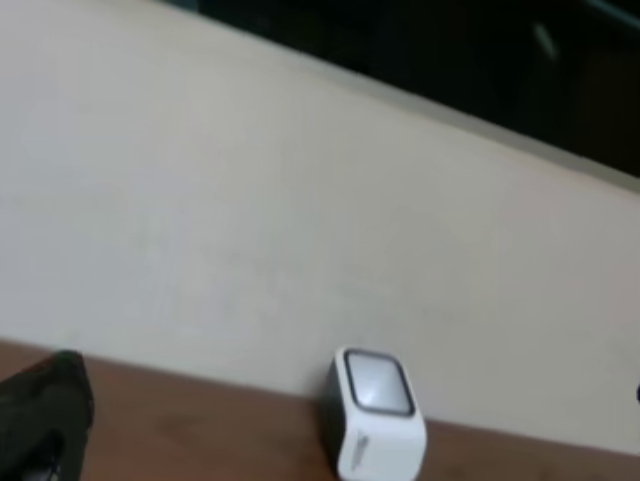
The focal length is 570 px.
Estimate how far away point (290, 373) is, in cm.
66.6
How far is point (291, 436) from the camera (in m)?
0.583
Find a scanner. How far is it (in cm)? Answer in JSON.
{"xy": [376, 408], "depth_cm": 56.5}
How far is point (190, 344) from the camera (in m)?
0.630
